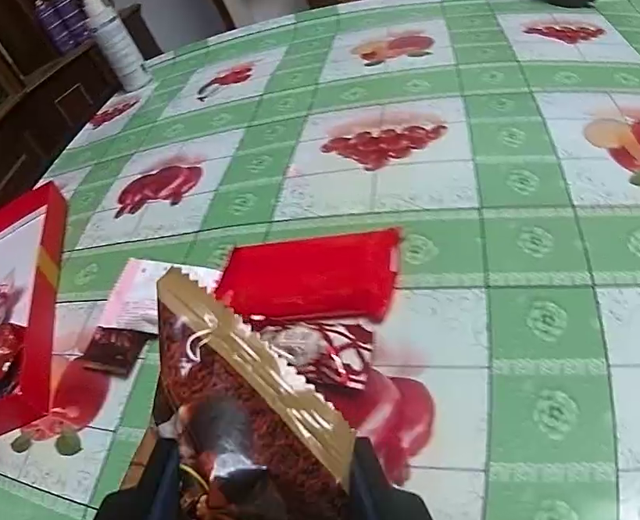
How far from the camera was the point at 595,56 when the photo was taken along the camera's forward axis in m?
0.371

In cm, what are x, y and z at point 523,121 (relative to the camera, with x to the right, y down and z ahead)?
(15.1, -10.5, 32.3)

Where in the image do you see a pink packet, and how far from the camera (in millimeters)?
(135, 298), 273 millimeters

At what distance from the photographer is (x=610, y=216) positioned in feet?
0.801

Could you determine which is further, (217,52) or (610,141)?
(217,52)

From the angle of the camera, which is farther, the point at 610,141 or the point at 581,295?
the point at 610,141

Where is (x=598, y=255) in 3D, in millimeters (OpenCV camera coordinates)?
(151, -7, 229)

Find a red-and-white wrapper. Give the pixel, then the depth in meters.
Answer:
(330, 353), 0.210 meters

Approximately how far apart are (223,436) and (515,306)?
170 mm

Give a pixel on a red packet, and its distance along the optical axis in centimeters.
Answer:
(315, 274), 25.3 centimeters

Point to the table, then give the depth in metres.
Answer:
(620, 259), 0.223 metres

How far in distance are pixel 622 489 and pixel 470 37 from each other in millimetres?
437

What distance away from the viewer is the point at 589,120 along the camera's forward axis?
307 mm

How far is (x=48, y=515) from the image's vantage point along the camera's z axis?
206mm

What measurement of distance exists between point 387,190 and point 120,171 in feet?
0.934

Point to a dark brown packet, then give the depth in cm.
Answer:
(116, 349), 26.6 cm

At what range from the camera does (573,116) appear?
31.4 centimetres

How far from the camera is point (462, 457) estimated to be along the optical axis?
181mm

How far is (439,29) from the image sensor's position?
48.2 cm

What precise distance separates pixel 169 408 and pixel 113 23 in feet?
2.079

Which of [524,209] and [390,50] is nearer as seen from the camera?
[524,209]

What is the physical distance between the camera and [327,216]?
307mm
